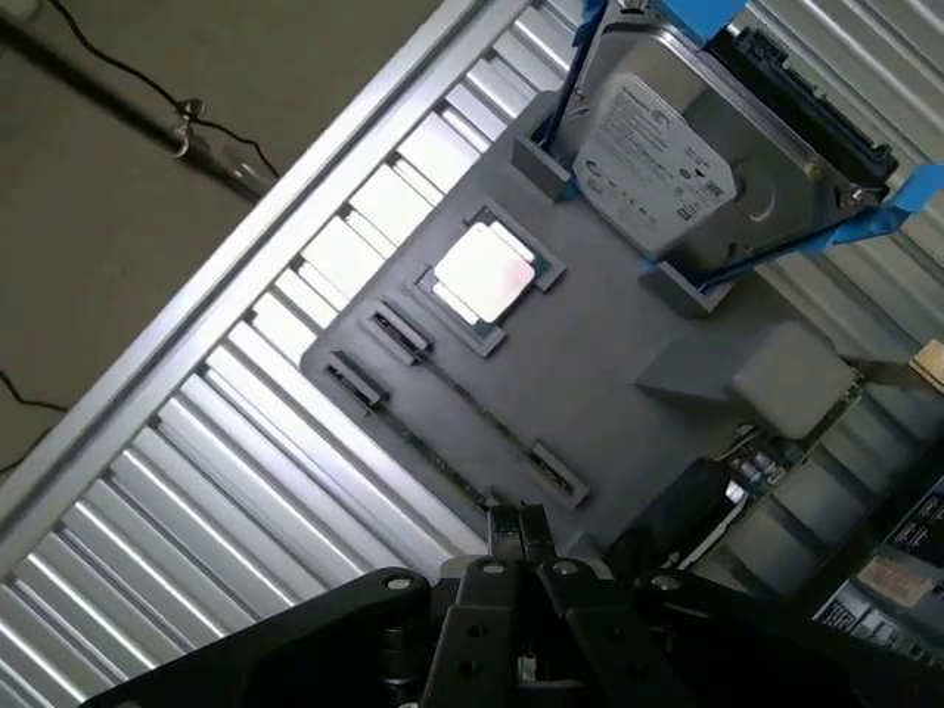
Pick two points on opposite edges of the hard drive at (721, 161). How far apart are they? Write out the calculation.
Real size ~ 9.6 cm
Edge pixels: (596, 45), (803, 236)
Size in the image = sqrt((803 - 596)**2 + (236 - 45)**2) = 282 px
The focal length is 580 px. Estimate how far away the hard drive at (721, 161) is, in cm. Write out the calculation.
Distance from the camera = focal length * real size / size in the image = 580 * 9.6 / 282 = 19.7 cm
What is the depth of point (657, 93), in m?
0.191
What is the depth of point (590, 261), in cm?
31.3
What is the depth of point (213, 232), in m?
1.144
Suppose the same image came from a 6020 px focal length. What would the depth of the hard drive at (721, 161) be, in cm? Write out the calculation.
Distance from the camera = focal length * real size / size in the image = 6020 * 9.6 / 282 = 204.9 cm
